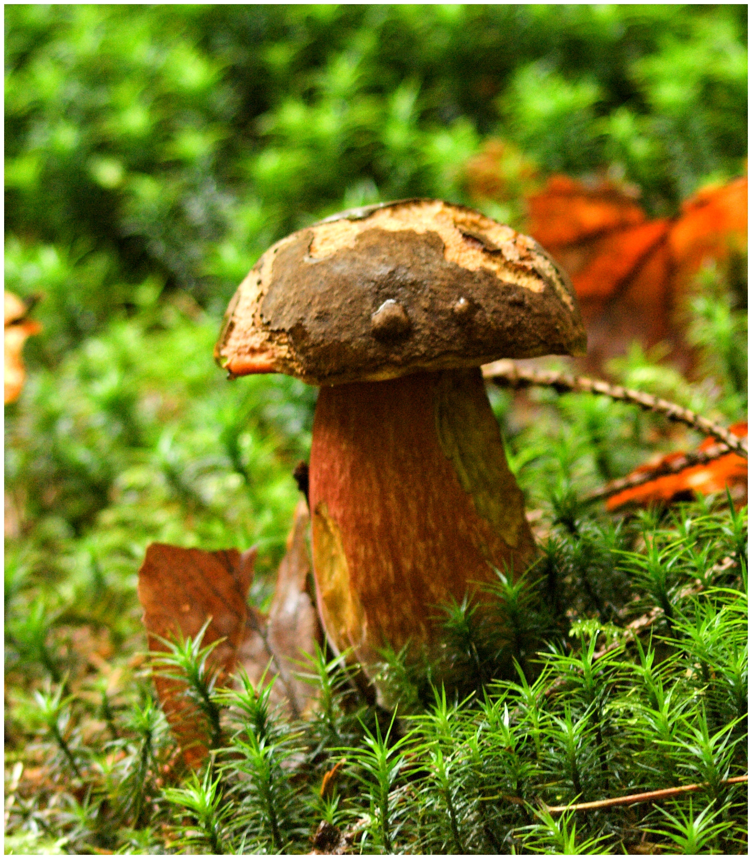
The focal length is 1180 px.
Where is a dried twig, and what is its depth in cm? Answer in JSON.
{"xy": [642, 796], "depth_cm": 20.8}
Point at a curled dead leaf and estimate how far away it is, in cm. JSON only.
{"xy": [228, 624], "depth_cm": 26.3}
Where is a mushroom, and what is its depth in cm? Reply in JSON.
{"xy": [404, 402], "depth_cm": 24.2}
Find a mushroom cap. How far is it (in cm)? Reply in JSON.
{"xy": [397, 297], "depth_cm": 21.8}
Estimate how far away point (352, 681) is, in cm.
24.6
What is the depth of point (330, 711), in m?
0.239
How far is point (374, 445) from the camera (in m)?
0.243
